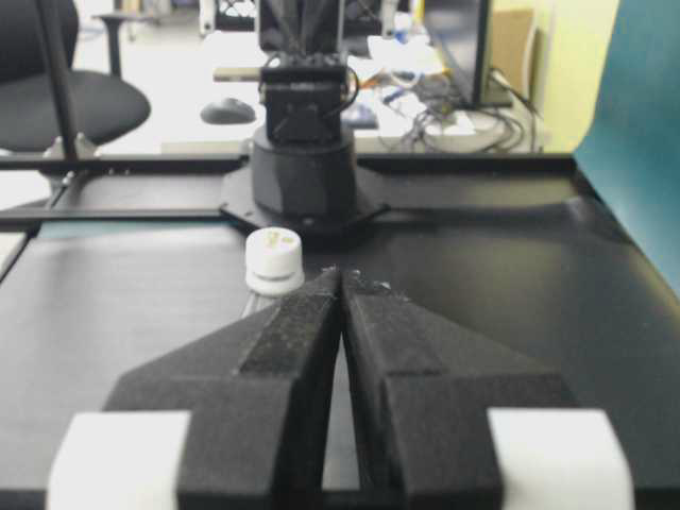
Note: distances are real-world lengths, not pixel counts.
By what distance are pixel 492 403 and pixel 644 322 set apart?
2.134 feet

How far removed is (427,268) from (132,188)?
432 mm

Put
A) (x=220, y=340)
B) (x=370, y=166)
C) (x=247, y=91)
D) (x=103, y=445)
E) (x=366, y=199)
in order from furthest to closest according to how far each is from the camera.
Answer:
(x=247, y=91) > (x=370, y=166) > (x=366, y=199) > (x=220, y=340) > (x=103, y=445)

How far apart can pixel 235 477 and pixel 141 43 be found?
4.145 m

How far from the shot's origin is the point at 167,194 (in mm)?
921

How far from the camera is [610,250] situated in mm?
794

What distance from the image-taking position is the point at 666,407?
1.839 feet

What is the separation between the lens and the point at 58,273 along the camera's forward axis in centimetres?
74.3

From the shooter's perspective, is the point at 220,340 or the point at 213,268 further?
the point at 213,268

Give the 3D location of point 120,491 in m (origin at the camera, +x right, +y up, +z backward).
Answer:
(-0.023, -0.024, -0.073)

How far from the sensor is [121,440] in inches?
3.06

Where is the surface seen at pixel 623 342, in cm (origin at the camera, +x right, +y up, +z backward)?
(26.5, -7.1, -63.7)

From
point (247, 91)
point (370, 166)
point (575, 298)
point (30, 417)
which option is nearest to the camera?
point (30, 417)

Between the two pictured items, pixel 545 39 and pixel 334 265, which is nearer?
pixel 334 265

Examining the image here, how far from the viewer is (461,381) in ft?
0.279

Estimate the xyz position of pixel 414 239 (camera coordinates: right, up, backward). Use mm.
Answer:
(93, 30, -815)

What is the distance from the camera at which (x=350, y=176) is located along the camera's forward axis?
2.625ft

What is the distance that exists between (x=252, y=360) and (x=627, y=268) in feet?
2.432

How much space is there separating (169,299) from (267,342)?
0.618 meters

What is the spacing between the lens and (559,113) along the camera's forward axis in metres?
2.359

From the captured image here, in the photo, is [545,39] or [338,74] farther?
[545,39]

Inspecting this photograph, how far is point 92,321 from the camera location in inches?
26.16
